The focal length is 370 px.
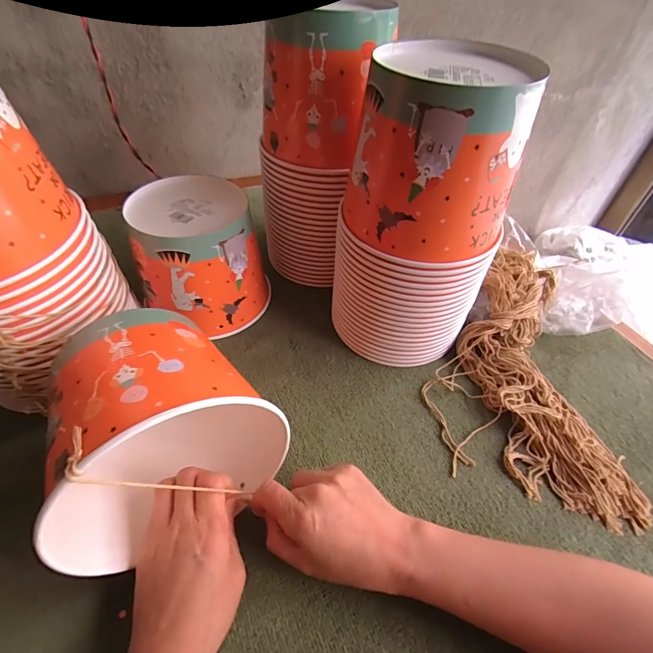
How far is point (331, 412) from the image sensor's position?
39.1 centimetres

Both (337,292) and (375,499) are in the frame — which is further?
(337,292)

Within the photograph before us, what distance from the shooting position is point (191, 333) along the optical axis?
0.30 m

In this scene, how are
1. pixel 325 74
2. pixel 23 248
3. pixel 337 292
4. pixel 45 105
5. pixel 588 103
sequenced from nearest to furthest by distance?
pixel 23 248
pixel 325 74
pixel 337 292
pixel 45 105
pixel 588 103

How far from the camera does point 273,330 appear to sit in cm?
46.6

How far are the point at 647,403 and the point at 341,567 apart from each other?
38.6 cm

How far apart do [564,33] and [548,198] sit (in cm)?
48.6

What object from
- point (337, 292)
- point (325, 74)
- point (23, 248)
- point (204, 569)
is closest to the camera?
point (204, 569)

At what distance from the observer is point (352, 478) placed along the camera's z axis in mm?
293

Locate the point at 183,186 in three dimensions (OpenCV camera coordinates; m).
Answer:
(-0.169, -0.165, 0.433)

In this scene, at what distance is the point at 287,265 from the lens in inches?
20.40

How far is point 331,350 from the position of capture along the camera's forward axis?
1.459 ft

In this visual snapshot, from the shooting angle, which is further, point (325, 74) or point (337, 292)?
point (337, 292)

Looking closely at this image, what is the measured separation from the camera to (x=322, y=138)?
384 mm

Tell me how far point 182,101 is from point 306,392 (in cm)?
54.6

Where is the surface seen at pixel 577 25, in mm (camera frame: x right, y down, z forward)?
(543, -652, 793)

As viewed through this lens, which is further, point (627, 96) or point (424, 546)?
point (627, 96)

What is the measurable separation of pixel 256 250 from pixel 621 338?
477 millimetres

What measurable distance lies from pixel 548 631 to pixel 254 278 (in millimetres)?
405

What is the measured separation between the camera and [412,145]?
0.885 feet

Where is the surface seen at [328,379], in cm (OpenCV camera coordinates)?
(0.2, 6.1, 41.8)

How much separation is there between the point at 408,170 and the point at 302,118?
0.16 metres

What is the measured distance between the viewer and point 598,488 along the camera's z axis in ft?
1.09
